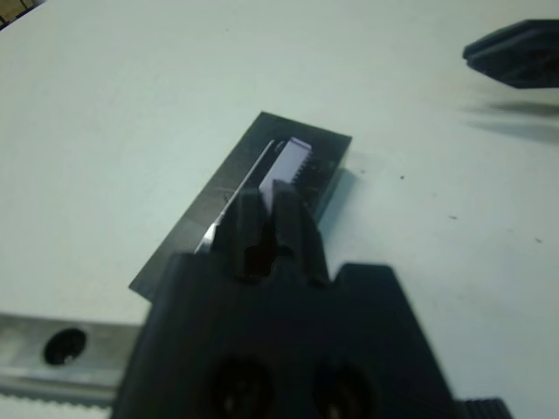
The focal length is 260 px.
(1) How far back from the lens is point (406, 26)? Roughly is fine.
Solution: 20 centimetres
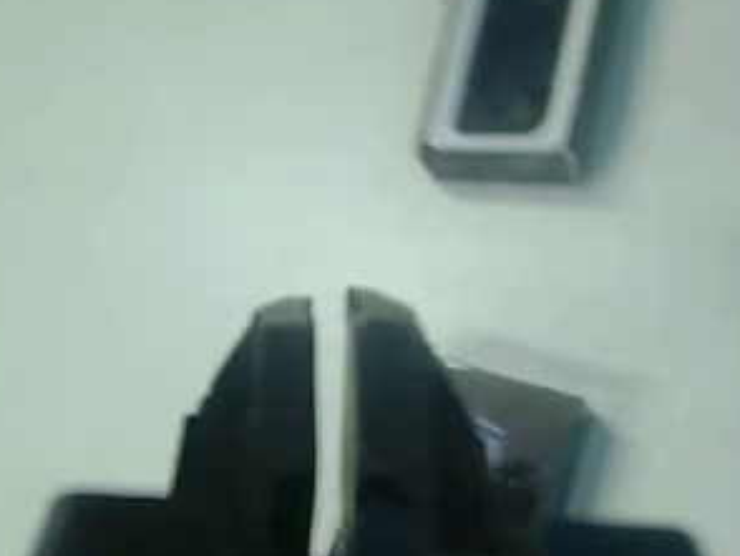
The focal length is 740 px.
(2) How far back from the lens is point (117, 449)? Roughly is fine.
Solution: 27 centimetres
